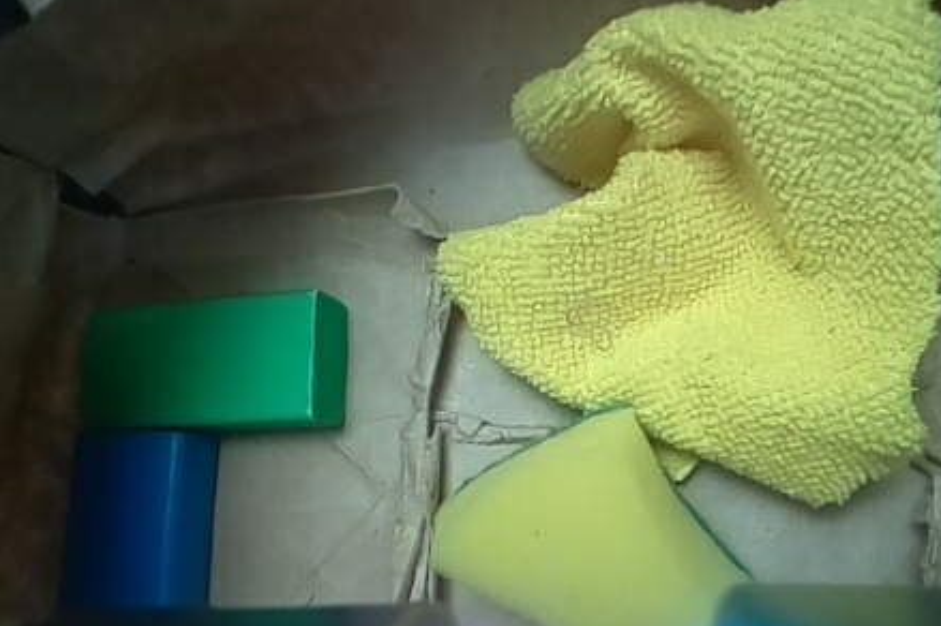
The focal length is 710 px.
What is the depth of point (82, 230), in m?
0.173
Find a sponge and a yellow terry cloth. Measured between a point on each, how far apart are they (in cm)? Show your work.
Sponge: at (573, 532), depth ~ 13.2 cm
Yellow terry cloth: at (740, 284), depth ~ 13.9 cm
Difference in the image plane ~ 5.8 cm
Depth difference = 13.9 - 13.2 = 0.7 cm
Total distance = sqrt(difference in the image plane**2 + depth difference**2) = sqrt(5.8**2 + 0.7**2) = 5.8 cm
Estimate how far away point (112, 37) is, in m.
0.127
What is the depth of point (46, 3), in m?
0.096
